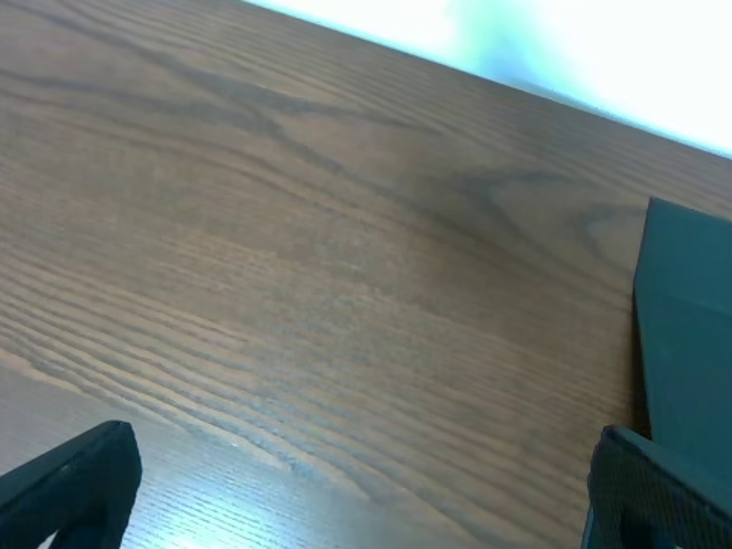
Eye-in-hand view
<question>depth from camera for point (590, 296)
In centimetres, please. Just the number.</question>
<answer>38.8</answer>
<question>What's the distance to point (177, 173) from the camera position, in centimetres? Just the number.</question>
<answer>39.8</answer>
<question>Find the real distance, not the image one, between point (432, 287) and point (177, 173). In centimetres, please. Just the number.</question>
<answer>22.4</answer>
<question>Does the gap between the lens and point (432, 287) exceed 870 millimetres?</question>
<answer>No.</answer>
